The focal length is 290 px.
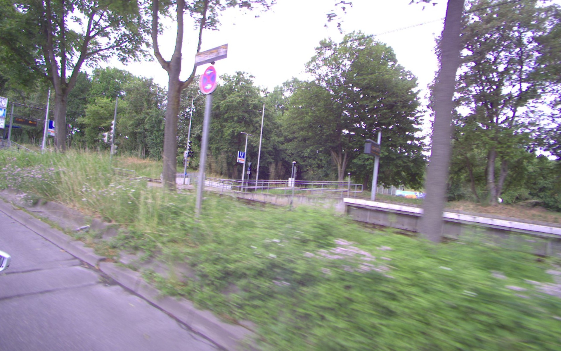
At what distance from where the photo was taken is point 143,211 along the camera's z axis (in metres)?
4.69

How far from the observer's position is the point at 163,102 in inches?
1475

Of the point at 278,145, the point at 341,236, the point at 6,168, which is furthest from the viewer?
the point at 278,145

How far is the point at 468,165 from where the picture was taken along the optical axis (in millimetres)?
20182

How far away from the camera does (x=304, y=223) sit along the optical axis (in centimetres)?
373

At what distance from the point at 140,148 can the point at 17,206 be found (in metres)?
32.7

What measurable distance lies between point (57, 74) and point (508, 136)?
20573mm

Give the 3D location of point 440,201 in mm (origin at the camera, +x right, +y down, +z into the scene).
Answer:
(2175, 240, 3942)

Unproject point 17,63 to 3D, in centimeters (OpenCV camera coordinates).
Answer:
(-963, -422, 1051)

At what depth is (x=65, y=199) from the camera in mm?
6282

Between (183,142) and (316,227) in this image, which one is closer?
(316,227)

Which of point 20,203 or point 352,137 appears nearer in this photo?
point 20,203

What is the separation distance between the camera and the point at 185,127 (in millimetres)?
35391

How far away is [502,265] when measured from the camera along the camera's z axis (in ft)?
10.9

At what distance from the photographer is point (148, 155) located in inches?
1452

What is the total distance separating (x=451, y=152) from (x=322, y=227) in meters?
2.04

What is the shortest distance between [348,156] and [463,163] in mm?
8121

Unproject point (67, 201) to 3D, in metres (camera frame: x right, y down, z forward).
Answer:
(-4.44, 0.36, 5.98)

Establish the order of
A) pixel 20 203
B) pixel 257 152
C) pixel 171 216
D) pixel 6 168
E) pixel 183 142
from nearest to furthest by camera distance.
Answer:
pixel 171 216
pixel 20 203
pixel 6 168
pixel 257 152
pixel 183 142

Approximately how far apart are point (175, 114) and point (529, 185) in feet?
83.0

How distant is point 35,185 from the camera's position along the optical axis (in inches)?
263

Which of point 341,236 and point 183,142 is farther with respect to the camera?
point 183,142

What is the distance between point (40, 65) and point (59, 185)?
6.41 m
